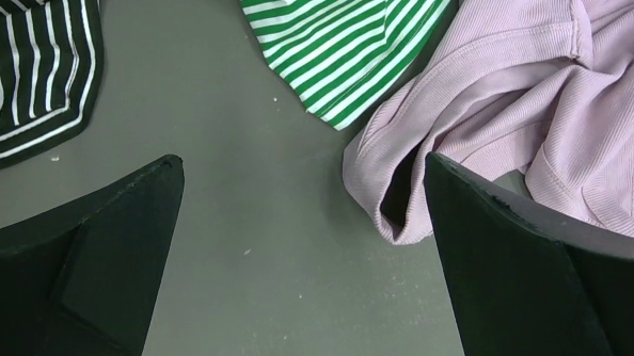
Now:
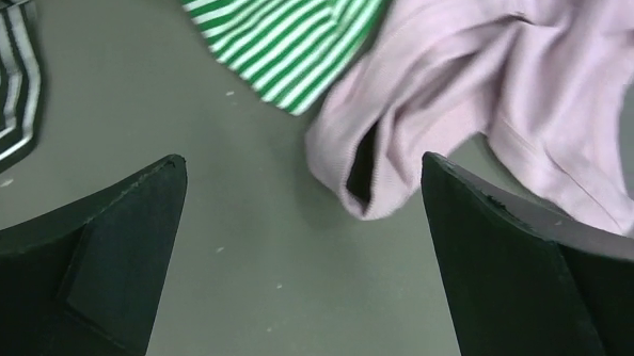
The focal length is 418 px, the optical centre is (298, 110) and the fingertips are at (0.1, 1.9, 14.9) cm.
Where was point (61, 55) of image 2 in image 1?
[119, 44]
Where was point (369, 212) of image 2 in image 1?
[401, 237]
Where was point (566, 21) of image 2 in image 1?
[621, 70]
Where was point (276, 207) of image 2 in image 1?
[307, 218]
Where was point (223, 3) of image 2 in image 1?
[282, 12]
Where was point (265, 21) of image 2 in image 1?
[319, 34]
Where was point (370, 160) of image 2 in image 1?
[408, 185]
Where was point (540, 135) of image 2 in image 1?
[580, 182]
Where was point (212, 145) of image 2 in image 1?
[251, 149]
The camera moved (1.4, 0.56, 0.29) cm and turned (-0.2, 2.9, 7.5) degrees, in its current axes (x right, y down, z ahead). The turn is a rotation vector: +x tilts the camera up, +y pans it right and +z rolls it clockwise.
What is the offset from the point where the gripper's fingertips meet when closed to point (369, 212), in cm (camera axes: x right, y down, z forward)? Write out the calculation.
In image 1: (401, 237)
Lens distortion: small
With the camera's turn undone = (401, 237) rotated by (0.2, -2.9, -7.5) degrees = (394, 221)
Disparity in x = 394 - 369 = 25 px
Pixels from centre = 394 - 298 = 96 px
Depth = (focal length * move right - pixels from centre * move ahead) / disparity = (418 * 1.4 - 96 * 0.29) / 25 = (585.2 - 27.84) / 25 = 557.36 / 25 = 22.3 cm
Right of the camera = (x - centre x) * depth / focal length = (369 - 298) * 22.3 / 418 = 3.8 cm
Down from the camera = (y - centre y) * depth / focal length = (212 - 110) * 22.3 / 418 = 5.4 cm
From the fingertips = (right, down, depth) - fingertips = (3.8, 5.4, 22.3) - (0.1, 1.9, 14.9) = (3.7, 3.5, 7.4) cm
Between the fingers? no
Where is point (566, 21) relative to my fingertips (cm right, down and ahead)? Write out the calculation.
In image 1: (621, 70)
Lens distortion: small, but the shift is too small to rely on once the turn is undone
Estimated depth ≈ 28.1 cm
Right of the camera ≈ 18.2 cm
Down from the camera ≈ -6.0 cm
From the fingertips = (right, down, depth) - fingertips = (18.2, -6.0, 28.1) - (0.1, 1.9, 14.9) = (18.1, -7.9, 13.2) cm
Between the fingers? no
